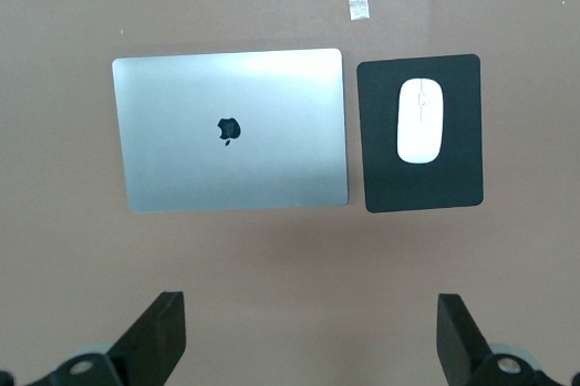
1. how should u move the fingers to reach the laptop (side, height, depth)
138 mm left, 41 mm up and 414 mm forward.
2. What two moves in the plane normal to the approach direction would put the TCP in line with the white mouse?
118 mm right and 54 mm up.
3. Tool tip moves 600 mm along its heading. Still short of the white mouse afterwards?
Nope.
